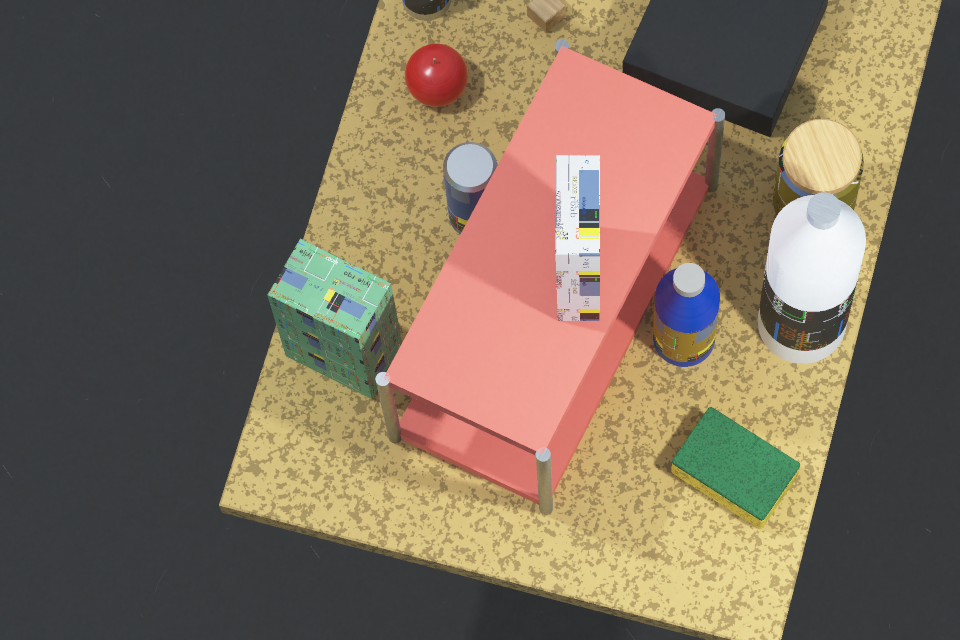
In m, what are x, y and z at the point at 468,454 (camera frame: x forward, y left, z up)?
(2.953, 0.011, -0.132)

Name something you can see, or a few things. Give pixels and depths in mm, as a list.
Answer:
- block (546, 13): 3093 mm
- box (335, 317): 2828 mm

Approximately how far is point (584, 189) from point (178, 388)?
1169mm

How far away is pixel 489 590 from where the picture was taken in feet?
11.888

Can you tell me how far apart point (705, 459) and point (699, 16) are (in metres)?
0.466

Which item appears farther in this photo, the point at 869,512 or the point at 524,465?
the point at 869,512

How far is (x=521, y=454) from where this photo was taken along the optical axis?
2.951 metres

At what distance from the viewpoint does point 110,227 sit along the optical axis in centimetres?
379.6

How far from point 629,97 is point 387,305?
0.307 m

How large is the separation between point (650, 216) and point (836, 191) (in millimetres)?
199

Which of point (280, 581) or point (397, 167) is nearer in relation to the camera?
point (397, 167)

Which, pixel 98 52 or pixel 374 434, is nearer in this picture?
pixel 374 434

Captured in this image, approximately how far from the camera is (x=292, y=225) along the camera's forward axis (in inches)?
149.15

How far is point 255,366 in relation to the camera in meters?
3.728

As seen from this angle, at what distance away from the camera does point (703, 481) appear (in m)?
2.914

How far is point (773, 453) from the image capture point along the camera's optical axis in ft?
9.581

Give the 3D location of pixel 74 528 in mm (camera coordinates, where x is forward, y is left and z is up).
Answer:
(3668, 494, -254)

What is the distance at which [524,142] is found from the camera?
2879mm
